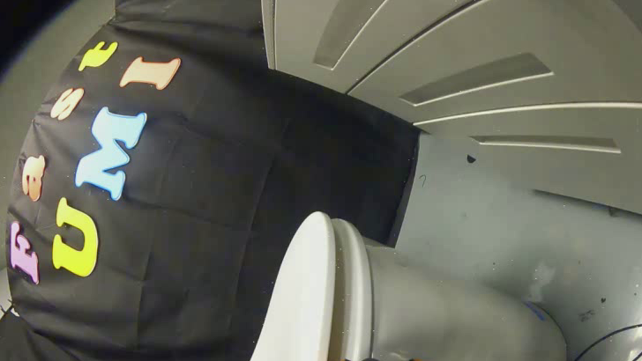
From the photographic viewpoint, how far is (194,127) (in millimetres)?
1071

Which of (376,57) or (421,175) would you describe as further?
(421,175)

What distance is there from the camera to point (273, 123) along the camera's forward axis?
3.744 feet

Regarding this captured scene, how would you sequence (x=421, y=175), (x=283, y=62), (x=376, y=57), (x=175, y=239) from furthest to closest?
(x=421, y=175) → (x=175, y=239) → (x=283, y=62) → (x=376, y=57)

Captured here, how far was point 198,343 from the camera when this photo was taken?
3.090ft

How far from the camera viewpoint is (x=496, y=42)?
152 millimetres

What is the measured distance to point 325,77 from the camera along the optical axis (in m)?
0.39

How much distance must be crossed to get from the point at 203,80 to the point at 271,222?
0.75m

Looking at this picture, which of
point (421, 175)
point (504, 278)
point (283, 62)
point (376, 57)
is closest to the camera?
point (376, 57)

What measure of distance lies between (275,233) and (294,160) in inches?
13.02

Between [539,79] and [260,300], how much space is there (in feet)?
3.75

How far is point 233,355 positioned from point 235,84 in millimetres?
1280

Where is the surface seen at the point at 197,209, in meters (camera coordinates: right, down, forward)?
(-0.473, 0.104, 1.035)

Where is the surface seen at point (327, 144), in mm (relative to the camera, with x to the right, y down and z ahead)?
(23, -169, 1182)

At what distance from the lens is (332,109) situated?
47.42 inches

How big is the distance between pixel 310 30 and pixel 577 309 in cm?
72.9

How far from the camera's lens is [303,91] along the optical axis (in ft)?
3.89

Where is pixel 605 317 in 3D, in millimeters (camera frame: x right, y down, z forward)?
(557, 275, 294)

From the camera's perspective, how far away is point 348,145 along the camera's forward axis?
1204mm

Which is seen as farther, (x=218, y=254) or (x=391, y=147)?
(x=391, y=147)

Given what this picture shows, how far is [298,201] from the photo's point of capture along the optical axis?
3.680 ft

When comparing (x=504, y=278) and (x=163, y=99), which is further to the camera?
(x=163, y=99)

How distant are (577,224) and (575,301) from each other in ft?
0.69
